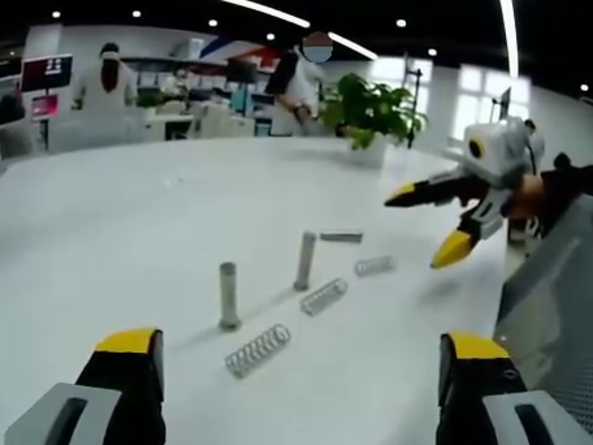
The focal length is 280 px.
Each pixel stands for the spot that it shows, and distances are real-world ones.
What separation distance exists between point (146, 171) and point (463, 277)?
2.259ft

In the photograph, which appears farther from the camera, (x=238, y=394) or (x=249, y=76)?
(x=249, y=76)

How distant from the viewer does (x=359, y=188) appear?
0.655 meters

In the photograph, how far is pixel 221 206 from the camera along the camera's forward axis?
443mm

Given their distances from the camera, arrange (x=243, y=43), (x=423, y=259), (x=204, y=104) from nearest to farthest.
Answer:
(x=423, y=259)
(x=204, y=104)
(x=243, y=43)

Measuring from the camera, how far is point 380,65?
4486 mm

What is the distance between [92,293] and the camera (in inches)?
7.89

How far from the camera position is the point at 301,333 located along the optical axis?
8.23 inches

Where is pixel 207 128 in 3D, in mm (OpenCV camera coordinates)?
(-944, -974, 2659)

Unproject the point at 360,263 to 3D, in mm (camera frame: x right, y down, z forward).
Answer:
(76, 50, 320)

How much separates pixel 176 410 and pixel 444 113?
16.175 feet

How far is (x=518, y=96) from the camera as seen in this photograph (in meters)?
2.978

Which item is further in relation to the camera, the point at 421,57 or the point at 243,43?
the point at 243,43

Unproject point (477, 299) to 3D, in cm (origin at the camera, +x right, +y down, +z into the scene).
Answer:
(20.6, 9.3, 25.8)

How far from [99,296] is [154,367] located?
0.188 m

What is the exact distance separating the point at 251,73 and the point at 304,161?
3.510m

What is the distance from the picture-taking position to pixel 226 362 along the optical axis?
16.9 centimetres

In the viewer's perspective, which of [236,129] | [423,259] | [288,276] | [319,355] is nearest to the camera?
[319,355]

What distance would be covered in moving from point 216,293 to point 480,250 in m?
0.402

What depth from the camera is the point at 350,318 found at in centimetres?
23.1

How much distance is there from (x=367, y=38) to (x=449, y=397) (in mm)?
5465

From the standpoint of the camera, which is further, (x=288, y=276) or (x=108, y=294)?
(x=288, y=276)

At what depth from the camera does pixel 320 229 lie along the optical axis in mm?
402
